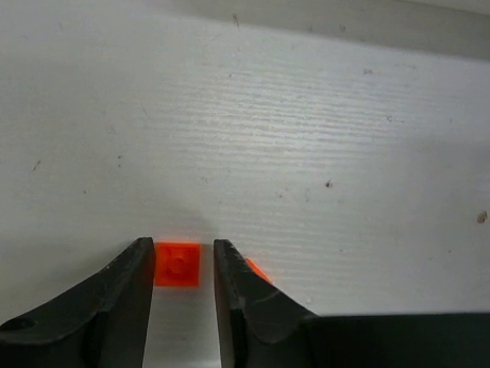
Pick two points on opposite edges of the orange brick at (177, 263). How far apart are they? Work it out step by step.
Physical span ≈ 1.6 cm
Opposite edges: (177, 243), (177, 287)
Span in pixels = 287 - 243 = 44 px
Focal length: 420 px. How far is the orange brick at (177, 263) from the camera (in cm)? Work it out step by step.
Distance = focal length × physical span / span in pixels = 420 × 1.6 / 44 = 15.3 cm
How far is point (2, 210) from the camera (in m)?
0.146
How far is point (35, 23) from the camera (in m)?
0.148
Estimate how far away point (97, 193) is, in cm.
15.1
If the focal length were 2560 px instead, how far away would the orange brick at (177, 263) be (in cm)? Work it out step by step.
Distance = focal length × physical span / span in pixels = 2560 × 1.6 / 44 = 93.1 cm
